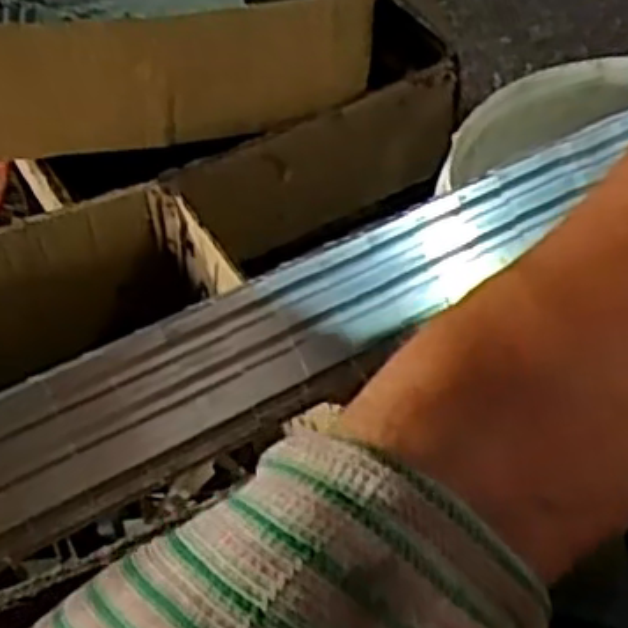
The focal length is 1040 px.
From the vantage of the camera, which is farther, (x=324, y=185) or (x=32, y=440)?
(x=324, y=185)

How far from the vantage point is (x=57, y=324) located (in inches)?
31.71

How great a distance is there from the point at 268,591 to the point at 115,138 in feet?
2.33

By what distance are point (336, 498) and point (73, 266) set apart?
0.61 metres

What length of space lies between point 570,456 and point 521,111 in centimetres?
53.2

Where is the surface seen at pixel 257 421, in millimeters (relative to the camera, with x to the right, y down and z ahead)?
(-26, 49, 478)

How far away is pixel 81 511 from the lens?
0.45m

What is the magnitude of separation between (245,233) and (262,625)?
0.75 meters

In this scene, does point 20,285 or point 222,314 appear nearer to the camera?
point 222,314

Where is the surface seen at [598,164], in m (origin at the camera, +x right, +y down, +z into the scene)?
(0.152, -0.080, 0.549)

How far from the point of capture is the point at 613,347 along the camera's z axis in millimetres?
230

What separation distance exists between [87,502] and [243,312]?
107 mm

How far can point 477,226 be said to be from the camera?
0.52m

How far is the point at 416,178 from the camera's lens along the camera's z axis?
1000mm

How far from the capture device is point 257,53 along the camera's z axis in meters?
0.83

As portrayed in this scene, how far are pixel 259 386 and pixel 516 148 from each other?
1.137ft

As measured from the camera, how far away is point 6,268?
759mm

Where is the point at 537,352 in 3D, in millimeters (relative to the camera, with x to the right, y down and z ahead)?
(48, 8, 225)

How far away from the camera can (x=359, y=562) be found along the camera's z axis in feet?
0.64

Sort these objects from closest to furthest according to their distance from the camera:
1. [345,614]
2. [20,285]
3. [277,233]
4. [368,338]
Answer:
[345,614], [368,338], [20,285], [277,233]

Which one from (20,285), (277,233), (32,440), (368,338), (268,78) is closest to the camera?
(32,440)

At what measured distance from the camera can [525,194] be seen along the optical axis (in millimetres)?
531

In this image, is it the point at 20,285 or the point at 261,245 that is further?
the point at 261,245
